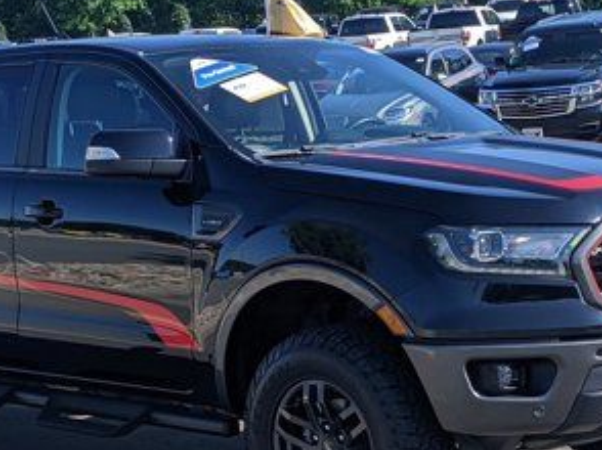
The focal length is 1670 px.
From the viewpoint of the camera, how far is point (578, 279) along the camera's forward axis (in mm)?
5649

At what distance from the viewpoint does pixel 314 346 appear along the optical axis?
5946 millimetres

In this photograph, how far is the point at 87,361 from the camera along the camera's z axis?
690 centimetres

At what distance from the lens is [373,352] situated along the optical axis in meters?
5.87

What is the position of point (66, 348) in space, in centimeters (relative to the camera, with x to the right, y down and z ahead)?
(-98, 52, 696)

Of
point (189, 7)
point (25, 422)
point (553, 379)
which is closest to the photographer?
point (553, 379)

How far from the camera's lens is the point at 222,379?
6.41 metres

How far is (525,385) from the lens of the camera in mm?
5615

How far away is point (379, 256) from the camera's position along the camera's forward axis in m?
5.79

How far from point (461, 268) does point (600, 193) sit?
1.92 feet

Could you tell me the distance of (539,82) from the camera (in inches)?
912

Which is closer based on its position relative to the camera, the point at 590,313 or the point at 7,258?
the point at 590,313

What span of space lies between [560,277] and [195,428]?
1725 millimetres

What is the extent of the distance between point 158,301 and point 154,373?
321 mm

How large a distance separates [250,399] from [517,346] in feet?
3.63

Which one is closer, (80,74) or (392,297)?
(392,297)

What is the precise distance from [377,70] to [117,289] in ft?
5.29

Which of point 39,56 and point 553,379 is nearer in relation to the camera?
point 553,379

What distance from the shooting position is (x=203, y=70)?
6.89m

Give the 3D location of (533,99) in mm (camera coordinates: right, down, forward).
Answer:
(3182, -1721, 23065)

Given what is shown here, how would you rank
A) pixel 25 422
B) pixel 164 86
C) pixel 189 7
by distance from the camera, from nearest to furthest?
pixel 164 86 < pixel 25 422 < pixel 189 7

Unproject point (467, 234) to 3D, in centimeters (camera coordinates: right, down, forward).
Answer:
(57, 3, 568)

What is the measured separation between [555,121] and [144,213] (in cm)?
1694
